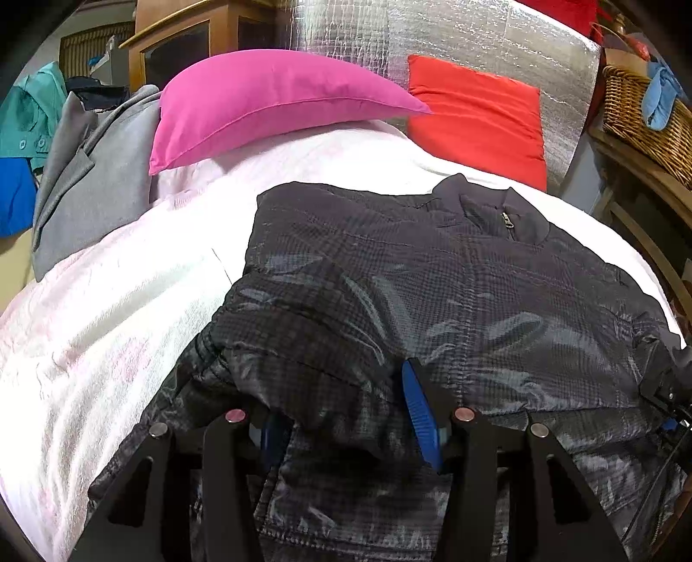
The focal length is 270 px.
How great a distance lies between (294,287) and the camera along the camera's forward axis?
0.412 feet

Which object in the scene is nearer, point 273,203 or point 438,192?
point 273,203

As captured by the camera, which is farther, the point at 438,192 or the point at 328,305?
the point at 438,192

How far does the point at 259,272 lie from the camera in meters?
0.14

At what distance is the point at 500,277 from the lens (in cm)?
14.5

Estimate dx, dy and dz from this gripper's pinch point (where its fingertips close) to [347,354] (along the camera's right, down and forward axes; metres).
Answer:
(0.001, -0.010, -0.021)

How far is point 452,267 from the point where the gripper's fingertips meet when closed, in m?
0.08

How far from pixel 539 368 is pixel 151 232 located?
1.325ft

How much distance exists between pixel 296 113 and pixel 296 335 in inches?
12.06

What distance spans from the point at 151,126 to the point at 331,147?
338 mm

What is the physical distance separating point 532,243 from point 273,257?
27.0 cm

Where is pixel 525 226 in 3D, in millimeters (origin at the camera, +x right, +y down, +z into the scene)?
(218, -85, 260)

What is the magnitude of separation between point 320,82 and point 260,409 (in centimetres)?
35.1

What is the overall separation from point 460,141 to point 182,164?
554mm

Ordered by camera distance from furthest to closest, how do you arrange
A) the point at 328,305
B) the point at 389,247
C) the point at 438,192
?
the point at 438,192 → the point at 389,247 → the point at 328,305

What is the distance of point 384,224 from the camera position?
0.19 metres

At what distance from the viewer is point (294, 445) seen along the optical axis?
0.371ft

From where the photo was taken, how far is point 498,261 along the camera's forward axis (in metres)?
0.16

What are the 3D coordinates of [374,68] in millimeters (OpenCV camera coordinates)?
(83, -675, 567)

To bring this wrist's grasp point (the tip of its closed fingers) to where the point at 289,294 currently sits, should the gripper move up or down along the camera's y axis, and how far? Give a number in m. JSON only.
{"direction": "up", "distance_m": 0.036}

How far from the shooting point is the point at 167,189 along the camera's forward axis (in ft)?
1.16

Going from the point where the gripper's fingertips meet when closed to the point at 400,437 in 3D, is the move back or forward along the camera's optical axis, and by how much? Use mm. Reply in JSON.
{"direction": "back", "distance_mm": 32}

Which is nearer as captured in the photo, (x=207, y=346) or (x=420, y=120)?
(x=207, y=346)

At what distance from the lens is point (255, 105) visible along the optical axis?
0.778 ft

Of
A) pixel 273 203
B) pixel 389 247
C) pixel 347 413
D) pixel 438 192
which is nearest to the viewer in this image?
pixel 347 413

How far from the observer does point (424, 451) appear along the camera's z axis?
0.07m

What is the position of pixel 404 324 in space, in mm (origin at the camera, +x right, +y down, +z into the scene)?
(27, 14, 123)
